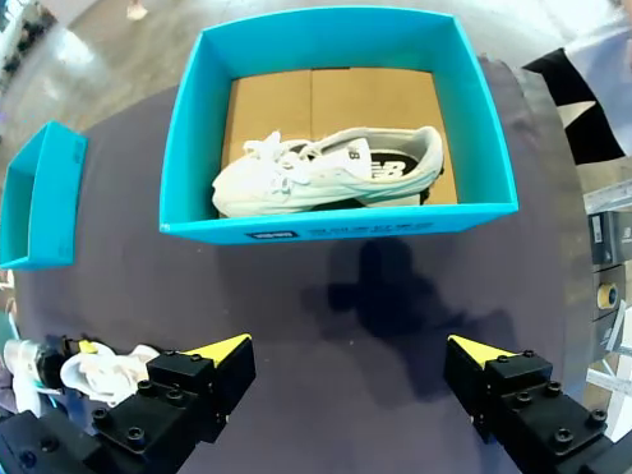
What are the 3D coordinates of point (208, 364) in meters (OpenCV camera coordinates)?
(-0.038, 0.043, 0.080)

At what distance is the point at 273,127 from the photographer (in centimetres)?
39.2

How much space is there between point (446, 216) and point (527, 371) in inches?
7.89

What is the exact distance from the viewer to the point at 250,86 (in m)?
0.406

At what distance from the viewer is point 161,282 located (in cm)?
38.9

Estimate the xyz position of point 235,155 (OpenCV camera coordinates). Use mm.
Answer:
(-127, -126, 394)

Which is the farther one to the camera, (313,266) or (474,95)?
(313,266)

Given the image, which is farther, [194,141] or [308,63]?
[308,63]

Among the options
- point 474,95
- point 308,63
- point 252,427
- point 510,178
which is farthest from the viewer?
point 308,63

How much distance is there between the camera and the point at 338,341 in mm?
351

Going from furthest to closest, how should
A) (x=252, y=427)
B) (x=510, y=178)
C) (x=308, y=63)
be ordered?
(x=308, y=63), (x=252, y=427), (x=510, y=178)

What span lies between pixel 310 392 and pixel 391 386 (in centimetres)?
11.8

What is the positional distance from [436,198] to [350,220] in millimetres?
186

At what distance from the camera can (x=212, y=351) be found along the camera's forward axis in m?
0.094

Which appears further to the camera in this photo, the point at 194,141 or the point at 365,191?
the point at 194,141

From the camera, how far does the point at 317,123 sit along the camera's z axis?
38.5cm

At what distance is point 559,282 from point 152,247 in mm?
705

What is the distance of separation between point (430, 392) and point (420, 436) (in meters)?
0.086

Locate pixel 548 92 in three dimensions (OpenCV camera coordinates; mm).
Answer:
(494, -329, 358)

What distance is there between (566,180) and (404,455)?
1.906ft

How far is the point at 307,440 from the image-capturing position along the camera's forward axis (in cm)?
33.7

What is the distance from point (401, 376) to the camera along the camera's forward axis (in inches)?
13.20

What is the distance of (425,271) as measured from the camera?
1.145 feet
